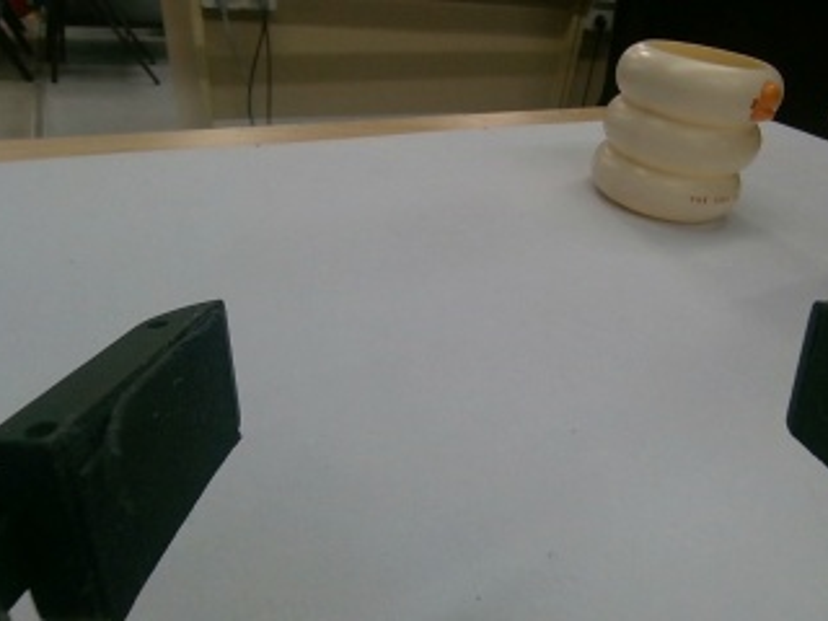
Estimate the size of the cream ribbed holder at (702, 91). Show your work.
True size ≈ 9.7 cm
Edge pixels: (606, 112), (756, 150)
Size in the image = √((756 − 606)² + (150 − 112)²) = 155 px
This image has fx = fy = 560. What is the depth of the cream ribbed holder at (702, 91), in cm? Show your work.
Distance = focal length × true size / size in the image = 560 × 9.7 / 155 = 35.0 cm
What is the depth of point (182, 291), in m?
0.25
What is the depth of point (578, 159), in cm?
46.2
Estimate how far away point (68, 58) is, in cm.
292.2
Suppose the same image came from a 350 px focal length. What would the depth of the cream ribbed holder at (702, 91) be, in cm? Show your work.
Distance = focal length × true size / size in the image = 350 × 9.7 / 155 = 21.9 cm
